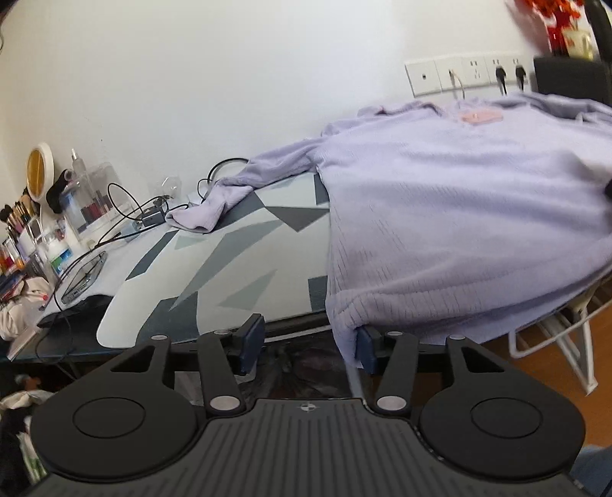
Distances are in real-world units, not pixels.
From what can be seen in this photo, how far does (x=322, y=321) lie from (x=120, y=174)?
0.847 metres

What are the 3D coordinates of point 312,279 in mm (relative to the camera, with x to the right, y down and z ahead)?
(5, 18, 225)

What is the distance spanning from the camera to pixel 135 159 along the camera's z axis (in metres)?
0.709

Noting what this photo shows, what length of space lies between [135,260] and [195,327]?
0.238 m

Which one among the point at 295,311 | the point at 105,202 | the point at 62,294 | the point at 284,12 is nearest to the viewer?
the point at 295,311

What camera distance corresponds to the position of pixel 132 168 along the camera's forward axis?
2.361 ft

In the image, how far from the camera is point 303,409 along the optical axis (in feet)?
0.197

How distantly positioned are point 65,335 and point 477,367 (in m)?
0.509

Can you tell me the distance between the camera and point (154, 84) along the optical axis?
1.977 feet

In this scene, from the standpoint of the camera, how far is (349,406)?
0.061 metres

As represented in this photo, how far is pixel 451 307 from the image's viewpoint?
133 millimetres

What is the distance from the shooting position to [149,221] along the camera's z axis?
22.98 inches

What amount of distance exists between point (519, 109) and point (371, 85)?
364 mm

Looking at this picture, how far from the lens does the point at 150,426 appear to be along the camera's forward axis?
4.8 centimetres

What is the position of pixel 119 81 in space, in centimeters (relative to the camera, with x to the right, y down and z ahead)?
(-53.8, -50.7, 58.4)

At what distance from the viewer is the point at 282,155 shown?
52.3cm

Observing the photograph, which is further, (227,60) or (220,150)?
(220,150)

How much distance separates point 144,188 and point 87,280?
470 millimetres

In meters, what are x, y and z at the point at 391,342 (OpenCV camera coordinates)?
(0.032, 0.032, 0.101)

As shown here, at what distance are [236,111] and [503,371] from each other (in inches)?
29.72

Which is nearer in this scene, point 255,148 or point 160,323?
point 160,323

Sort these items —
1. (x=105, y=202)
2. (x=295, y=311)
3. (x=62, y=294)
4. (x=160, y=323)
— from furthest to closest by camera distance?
(x=105, y=202)
(x=62, y=294)
(x=160, y=323)
(x=295, y=311)
